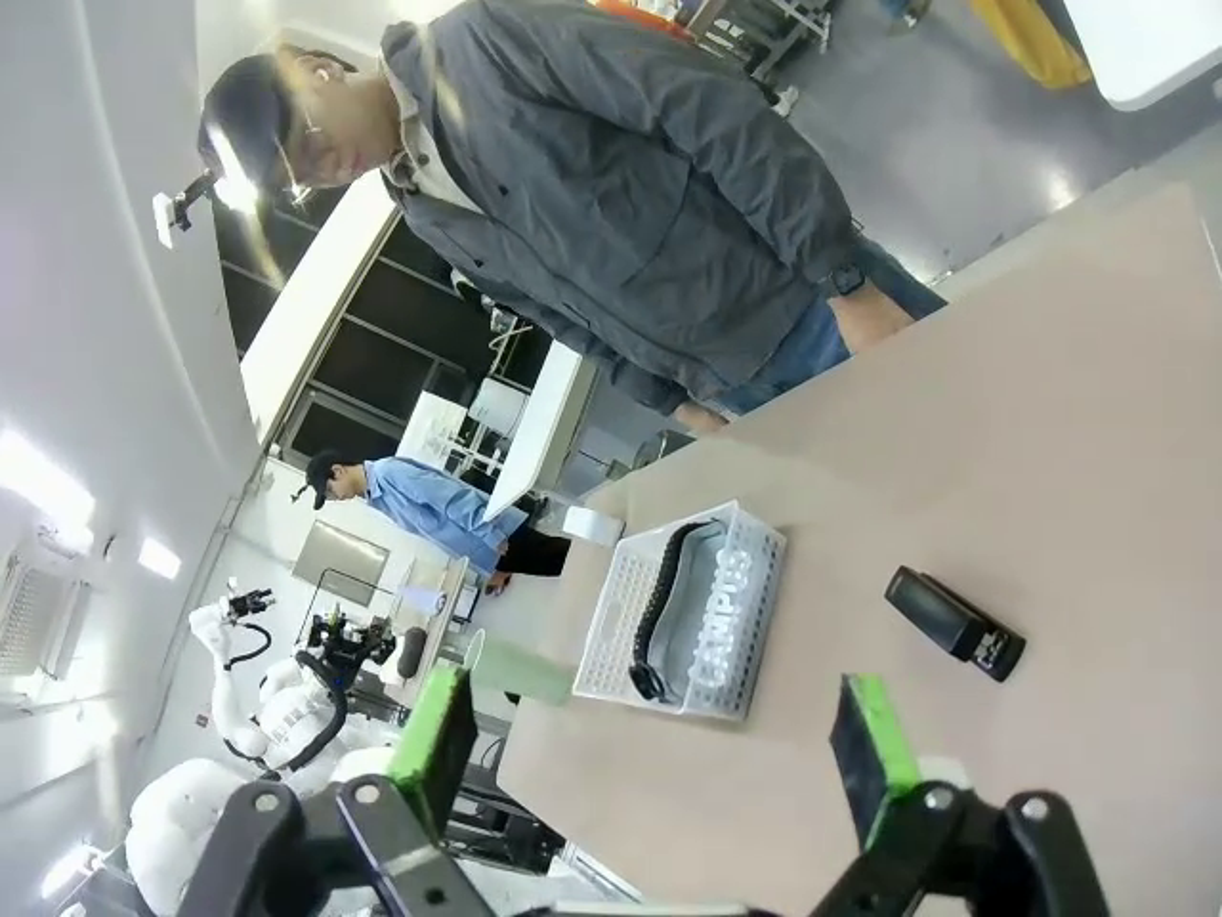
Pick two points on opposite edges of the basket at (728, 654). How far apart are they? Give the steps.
True size ≈ 21.0 cm
Edges: (658, 709), (708, 511)
Apparent size = √((708 − 658)² + (709 − 511)²) = 204 px
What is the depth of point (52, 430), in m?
2.070
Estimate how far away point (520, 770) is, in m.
1.101
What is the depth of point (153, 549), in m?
3.437
